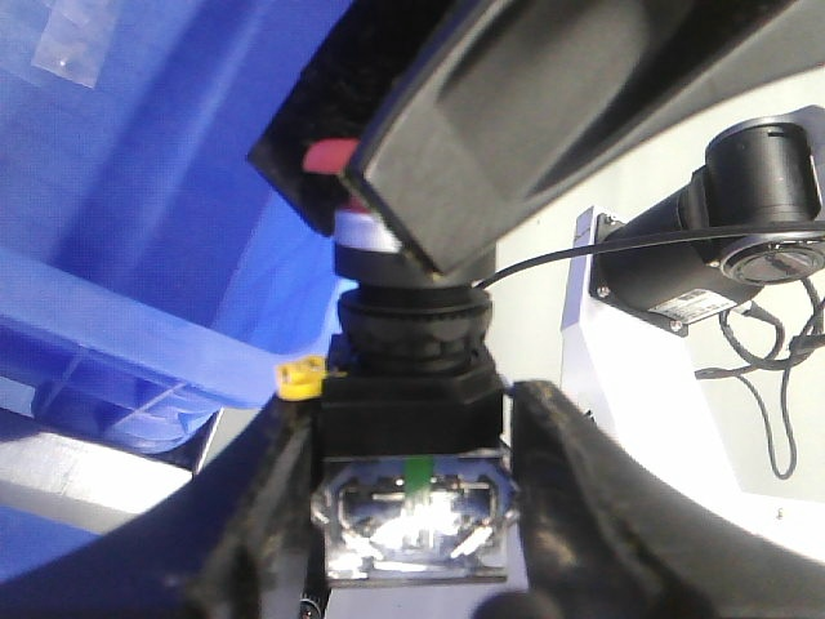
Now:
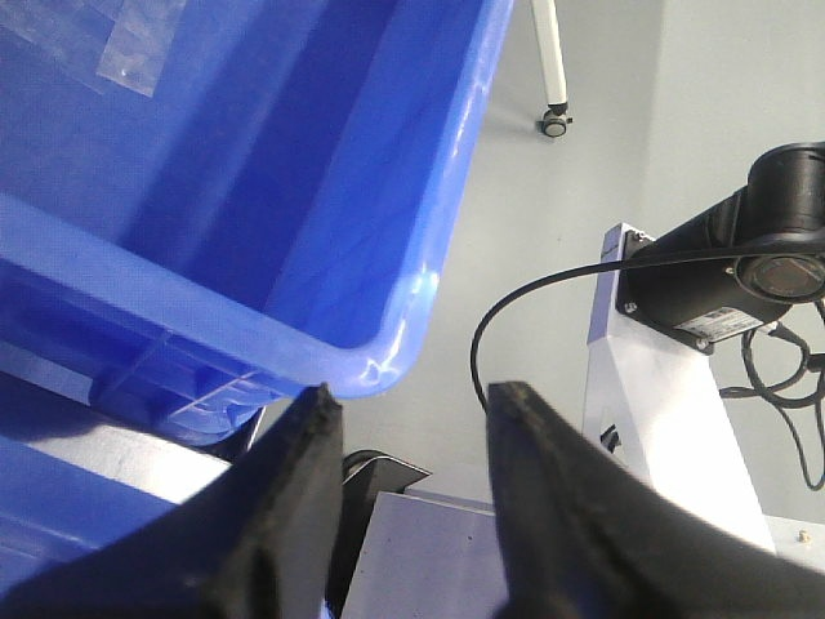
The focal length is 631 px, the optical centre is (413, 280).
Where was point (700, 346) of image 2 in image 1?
[674, 328]
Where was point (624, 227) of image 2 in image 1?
[596, 210]
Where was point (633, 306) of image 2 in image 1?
[606, 290]
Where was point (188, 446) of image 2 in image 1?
[141, 454]
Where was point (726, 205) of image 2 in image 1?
[693, 186]
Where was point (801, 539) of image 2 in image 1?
[779, 516]
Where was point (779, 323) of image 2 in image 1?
[753, 302]
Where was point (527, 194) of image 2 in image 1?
hidden
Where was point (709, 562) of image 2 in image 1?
on the gripper
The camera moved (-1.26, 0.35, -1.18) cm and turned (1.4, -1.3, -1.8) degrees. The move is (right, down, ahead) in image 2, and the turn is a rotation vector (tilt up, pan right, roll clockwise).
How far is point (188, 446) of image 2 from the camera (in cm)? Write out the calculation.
In image 1: (141, 454)
Lens distortion: small
Without the rotation = (141, 454) rotated by (-1.4, 1.3, 1.8) degrees = (150, 461)
Parallax in x = 150 - 188 = -38 px
Pixels from centre = 150 - 413 = -263 px
Depth = (focal length * move right - pixels from centre * move ahead) / parallax = (631 * (-1.26) - (-263) * (-1.18)) / (-38) = (-795.06 - 310.34) / (-38) = -1105.4 / (-38) = 29.1 cm
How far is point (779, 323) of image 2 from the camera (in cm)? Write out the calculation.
In image 1: (753, 302)
Lens distortion: small
Without the rotation = (753, 302) rotated by (-1.4, 1.3, 1.8) degrees = (771, 329)
Parallax in x = 771 - 779 = -8 px, too small to triangulate
Depth by eye: about 53.3 cm
